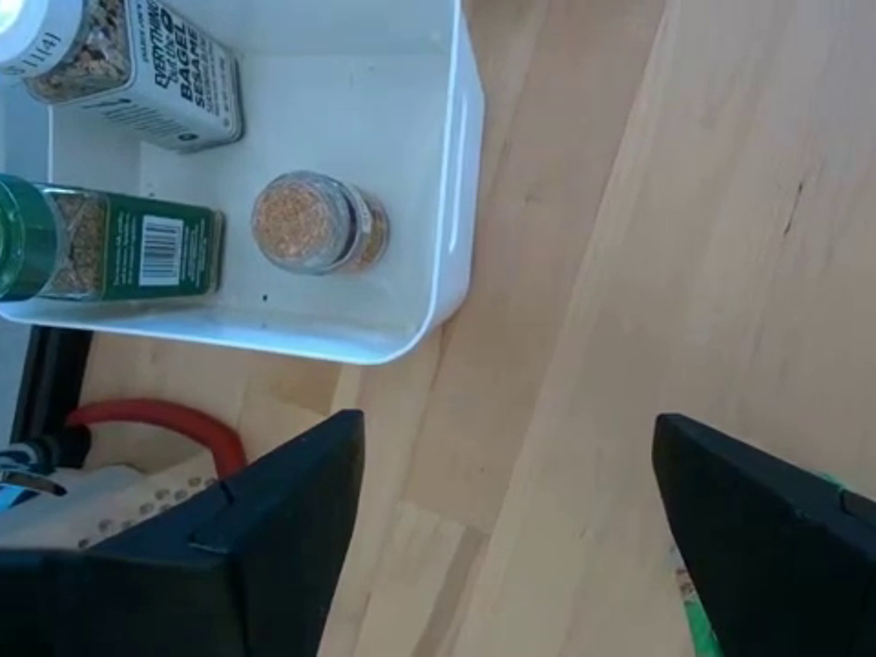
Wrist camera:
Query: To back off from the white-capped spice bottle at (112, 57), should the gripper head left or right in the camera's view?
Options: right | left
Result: right
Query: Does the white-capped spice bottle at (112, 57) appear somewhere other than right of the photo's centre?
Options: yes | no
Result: yes
